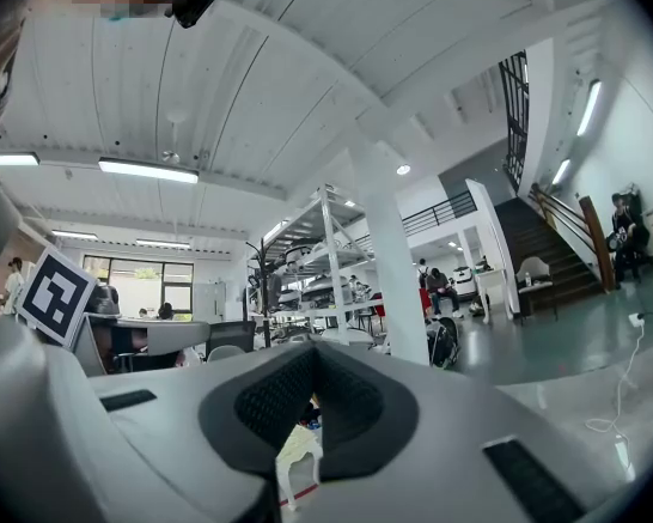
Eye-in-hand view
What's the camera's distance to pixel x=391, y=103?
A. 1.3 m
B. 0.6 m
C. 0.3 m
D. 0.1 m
A. 1.3 m
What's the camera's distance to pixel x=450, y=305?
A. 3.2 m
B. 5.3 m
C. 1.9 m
A. 3.2 m
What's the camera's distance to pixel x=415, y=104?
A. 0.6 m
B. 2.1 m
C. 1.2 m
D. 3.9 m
C. 1.2 m
